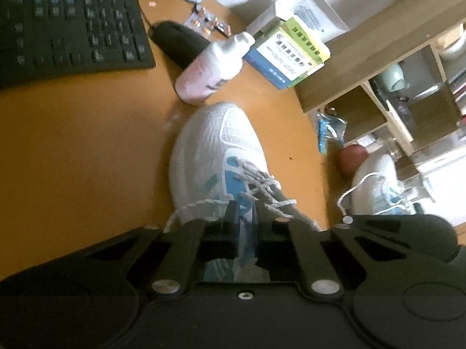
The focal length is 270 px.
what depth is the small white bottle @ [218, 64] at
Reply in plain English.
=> The distance between the lens and the small white bottle @ [218, 64] is 27.2 centimetres.
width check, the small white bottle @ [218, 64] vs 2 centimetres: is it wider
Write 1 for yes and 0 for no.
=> 1
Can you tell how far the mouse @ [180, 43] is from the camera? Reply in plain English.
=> Measured from the camera, the mouse @ [180, 43] is 32.3 centimetres away.
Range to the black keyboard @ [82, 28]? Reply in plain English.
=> The distance between the lens and the black keyboard @ [82, 28] is 22.2 centimetres.
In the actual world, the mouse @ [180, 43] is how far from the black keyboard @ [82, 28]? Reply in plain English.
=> The distance of the mouse @ [180, 43] from the black keyboard @ [82, 28] is about 13.3 centimetres.
